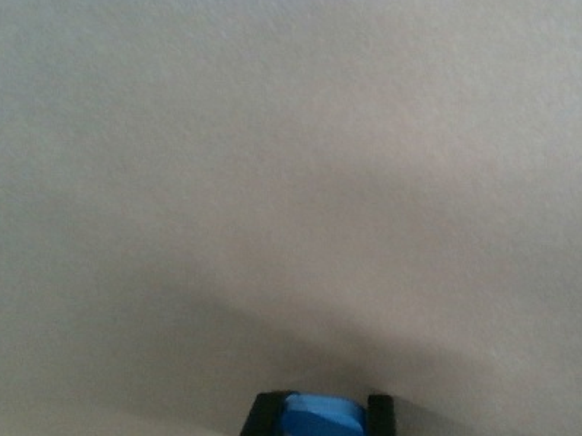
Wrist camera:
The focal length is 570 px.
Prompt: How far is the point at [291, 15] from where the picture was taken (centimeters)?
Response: About 13 centimeters

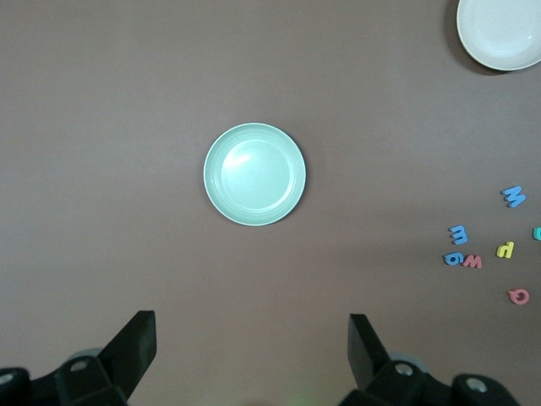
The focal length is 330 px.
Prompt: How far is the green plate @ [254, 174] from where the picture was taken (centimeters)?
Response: About 66 centimeters

